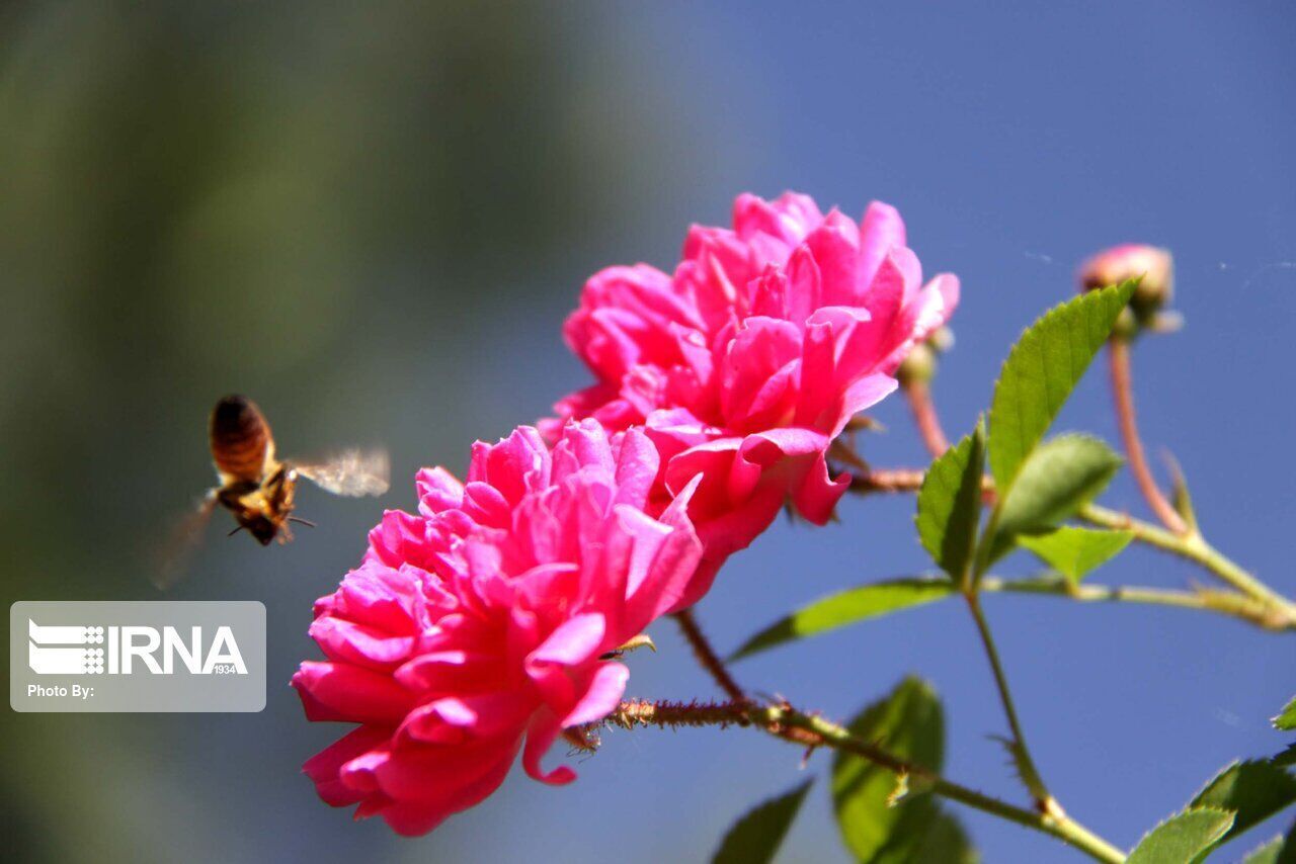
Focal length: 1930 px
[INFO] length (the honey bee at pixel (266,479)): 22 mm.
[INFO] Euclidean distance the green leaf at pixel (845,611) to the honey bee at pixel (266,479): 63 mm.
